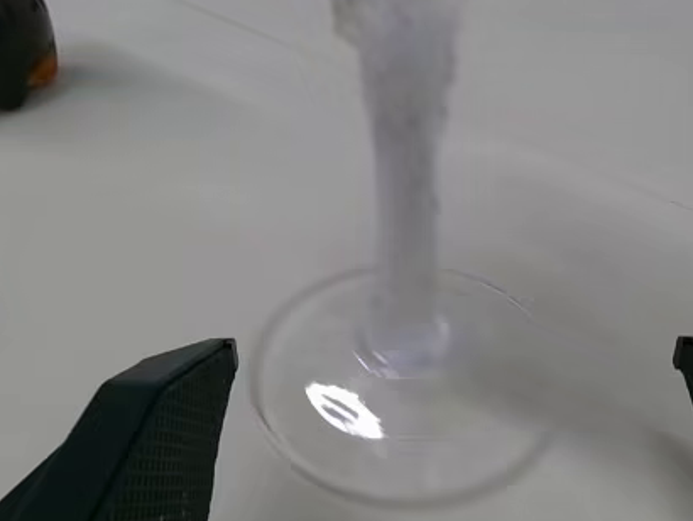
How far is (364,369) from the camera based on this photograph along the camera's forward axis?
6.14 inches

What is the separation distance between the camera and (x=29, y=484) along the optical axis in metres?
0.06

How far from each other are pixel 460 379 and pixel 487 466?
23mm

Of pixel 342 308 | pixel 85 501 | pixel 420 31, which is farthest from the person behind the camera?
pixel 342 308

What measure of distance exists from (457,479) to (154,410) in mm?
79

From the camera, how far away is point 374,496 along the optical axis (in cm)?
12.9

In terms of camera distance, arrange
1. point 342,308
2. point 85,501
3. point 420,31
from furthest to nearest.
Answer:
point 342,308 > point 420,31 > point 85,501

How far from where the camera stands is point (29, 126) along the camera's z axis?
269mm

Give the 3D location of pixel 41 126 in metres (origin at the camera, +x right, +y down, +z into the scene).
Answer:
(-0.116, -0.051, 0.268)

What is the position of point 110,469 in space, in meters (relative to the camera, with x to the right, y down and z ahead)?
(-0.022, 0.019, 0.062)

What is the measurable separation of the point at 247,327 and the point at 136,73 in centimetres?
17.6

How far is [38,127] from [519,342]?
0.676 ft

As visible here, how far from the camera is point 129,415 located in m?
0.07

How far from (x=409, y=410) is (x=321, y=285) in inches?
1.87

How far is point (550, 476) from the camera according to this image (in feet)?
0.43

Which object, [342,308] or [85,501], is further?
[342,308]

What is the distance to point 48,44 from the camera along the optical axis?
0.28 metres

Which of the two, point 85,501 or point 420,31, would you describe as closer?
point 85,501

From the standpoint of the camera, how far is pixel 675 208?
0.20 metres

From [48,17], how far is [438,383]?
0.23m

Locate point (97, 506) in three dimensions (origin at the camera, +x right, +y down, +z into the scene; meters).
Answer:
(-0.022, 0.021, 0.059)

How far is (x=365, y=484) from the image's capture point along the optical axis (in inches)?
5.19
